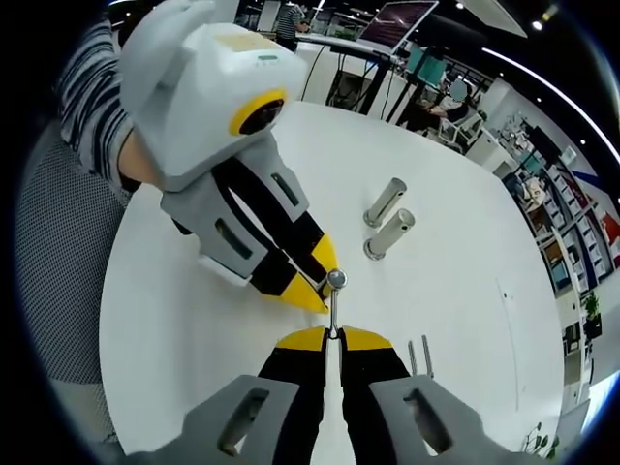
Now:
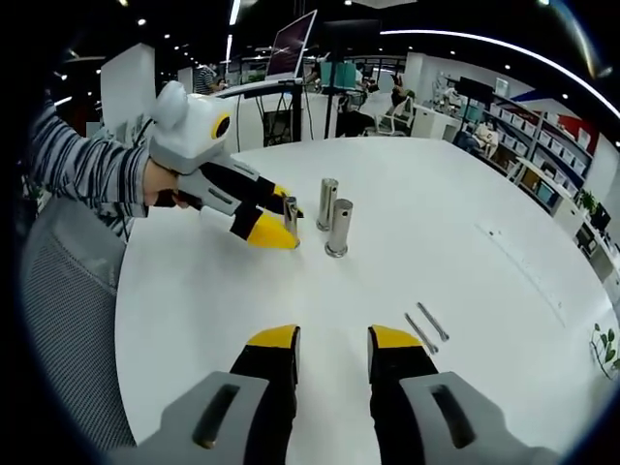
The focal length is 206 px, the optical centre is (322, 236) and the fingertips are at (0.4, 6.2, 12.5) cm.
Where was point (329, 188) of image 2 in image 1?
[397, 191]
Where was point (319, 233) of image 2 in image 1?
[363, 226]
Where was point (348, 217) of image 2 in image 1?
[404, 231]
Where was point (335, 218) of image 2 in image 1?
[392, 226]
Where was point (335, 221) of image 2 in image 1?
[391, 229]
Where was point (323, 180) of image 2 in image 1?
[393, 179]
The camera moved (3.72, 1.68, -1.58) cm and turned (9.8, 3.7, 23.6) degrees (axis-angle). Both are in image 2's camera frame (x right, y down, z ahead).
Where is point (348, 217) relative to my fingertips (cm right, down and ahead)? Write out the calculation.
In image 1: (404, 231)
Lens distortion: too large to triangulate
Depth ~ 19.9 cm
Right of the camera = (x - centre x) * depth / focal length = (348 - 322) * 19.9 / 206 = 2.5 cm
Down from the camera = (y - centre y) * depth / focal length = (217 - 236) * 19.9 / 206 = -1.8 cm
From the fingertips = (right, down, depth) - fingertips = (2.5, -1.8, 19.9) - (0.4, 6.2, 12.5) = (2.1, -8.0, 7.4) cm
Between the fingers? no
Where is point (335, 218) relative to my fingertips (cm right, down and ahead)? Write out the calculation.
In image 1: (392, 226)
Lens distortion: small
Without the rotation = (392, 226) rotated by (-9.8, -3.7, -23.6) degrees = (375, 236)
Shift in x = 375 - 335 = 40 px
Pixels from centre = 375 - 322 = 53 px
Depth = (focal length * move right - pixels from centre * move ahead) / shift = (206 * 3.72 - 53 * (-1.58)) / 40 = (766.32 - (-83.74)) / 40 = 850.06 / 40 = 21.3 cm
Right of the camera = (x - centre x) * depth / focal length = (335 - 322) * 21.3 / 206 = 1.3 cm
Down from the camera = (y - centre y) * depth / focal length = (218 - 236) * 21.3 / 206 = -1.9 cm
From the fingertips = (right, down, depth) - fingertips = (1.3, -1.9, 21.3) - (0.4, 6.2, 12.5) = (0.9, -8.1, 8.8) cm
Between the fingers? no
